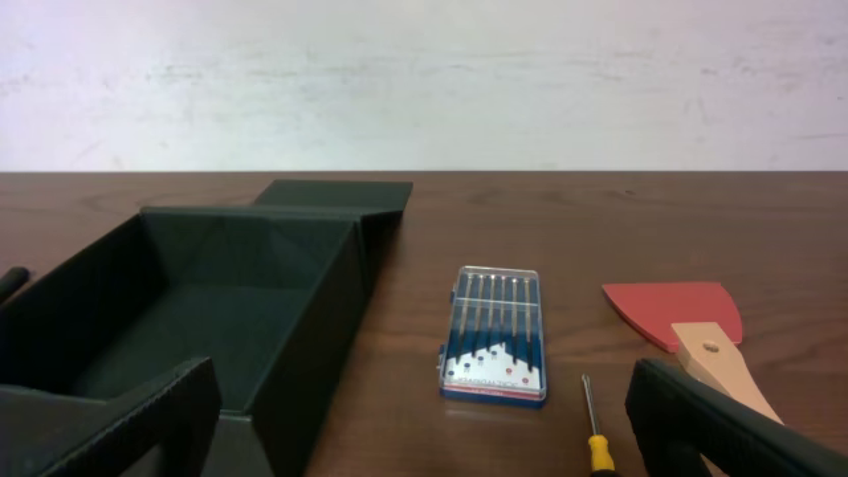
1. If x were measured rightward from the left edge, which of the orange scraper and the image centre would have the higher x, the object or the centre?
the object
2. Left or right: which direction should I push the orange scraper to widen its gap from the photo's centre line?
right
